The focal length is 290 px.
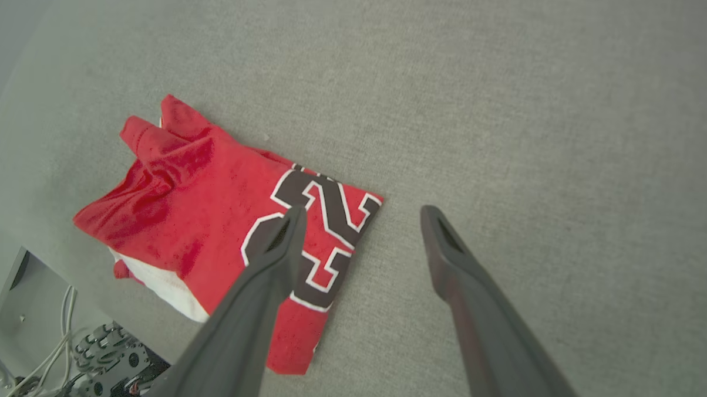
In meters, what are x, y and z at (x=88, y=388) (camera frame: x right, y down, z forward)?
(-0.501, 0.360, 0.518)

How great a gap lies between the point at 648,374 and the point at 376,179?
0.692 ft

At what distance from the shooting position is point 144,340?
0.274m

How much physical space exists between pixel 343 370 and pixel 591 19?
0.328 metres

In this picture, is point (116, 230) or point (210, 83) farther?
point (210, 83)

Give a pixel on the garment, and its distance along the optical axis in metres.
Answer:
(219, 224), 0.216 metres

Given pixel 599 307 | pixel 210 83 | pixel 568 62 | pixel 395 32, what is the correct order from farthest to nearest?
pixel 210 83
pixel 395 32
pixel 568 62
pixel 599 307

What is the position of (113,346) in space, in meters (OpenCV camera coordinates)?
(-0.438, 0.271, 0.510)

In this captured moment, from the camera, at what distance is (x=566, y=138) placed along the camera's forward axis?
193 millimetres

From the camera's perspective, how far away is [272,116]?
10.21 inches

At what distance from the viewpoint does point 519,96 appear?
0.207 meters

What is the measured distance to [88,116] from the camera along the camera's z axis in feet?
1.105

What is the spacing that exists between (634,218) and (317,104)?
0.798 ft

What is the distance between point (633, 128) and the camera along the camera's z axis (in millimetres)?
184

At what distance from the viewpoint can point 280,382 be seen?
0.740 feet

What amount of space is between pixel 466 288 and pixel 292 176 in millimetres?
158

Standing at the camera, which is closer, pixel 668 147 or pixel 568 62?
pixel 668 147

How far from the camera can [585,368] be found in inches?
6.63
